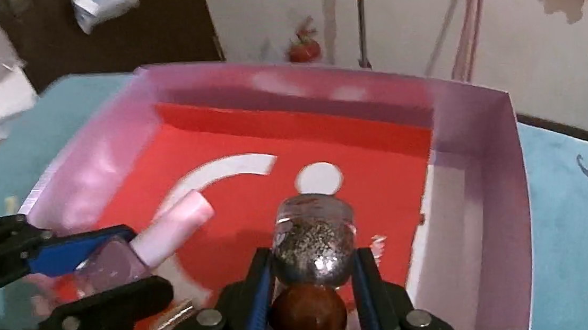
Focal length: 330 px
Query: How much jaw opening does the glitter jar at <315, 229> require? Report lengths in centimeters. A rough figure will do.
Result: 3 cm
